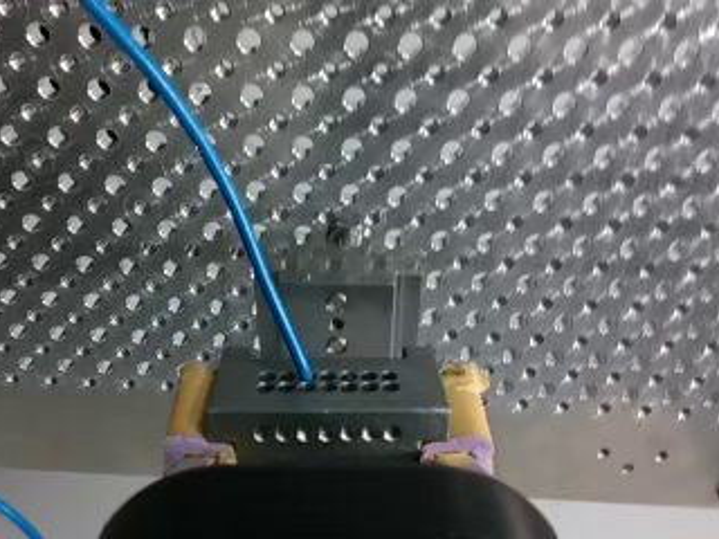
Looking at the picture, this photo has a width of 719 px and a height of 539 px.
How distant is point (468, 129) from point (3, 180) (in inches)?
7.80

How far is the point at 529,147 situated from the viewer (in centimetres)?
27.6

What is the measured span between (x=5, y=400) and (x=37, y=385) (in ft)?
0.07

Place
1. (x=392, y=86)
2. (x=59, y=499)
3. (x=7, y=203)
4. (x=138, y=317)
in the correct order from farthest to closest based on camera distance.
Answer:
(x=59, y=499) → (x=138, y=317) → (x=7, y=203) → (x=392, y=86)

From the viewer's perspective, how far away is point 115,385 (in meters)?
0.34

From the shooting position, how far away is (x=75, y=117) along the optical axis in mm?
272

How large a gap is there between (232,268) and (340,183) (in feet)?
0.21

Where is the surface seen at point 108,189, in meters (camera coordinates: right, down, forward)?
(-0.108, -0.034, 0.287)

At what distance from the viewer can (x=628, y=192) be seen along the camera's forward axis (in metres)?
0.28

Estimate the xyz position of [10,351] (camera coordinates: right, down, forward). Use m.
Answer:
(-0.176, 0.041, 0.332)

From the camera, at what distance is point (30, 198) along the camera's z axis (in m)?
0.29

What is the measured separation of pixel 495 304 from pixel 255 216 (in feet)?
0.38

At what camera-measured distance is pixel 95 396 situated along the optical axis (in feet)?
1.14

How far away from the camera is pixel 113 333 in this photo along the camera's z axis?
32.7 centimetres

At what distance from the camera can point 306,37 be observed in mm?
254

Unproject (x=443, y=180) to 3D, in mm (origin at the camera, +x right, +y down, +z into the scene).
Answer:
(35, -37, 283)

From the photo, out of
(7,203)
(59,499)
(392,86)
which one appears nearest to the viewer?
(392,86)

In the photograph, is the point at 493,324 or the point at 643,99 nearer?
the point at 643,99

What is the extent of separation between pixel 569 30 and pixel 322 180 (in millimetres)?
108

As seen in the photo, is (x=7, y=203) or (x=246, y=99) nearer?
(x=246, y=99)

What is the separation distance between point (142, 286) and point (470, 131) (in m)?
0.16

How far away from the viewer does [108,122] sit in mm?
271

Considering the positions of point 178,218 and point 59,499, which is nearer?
point 178,218
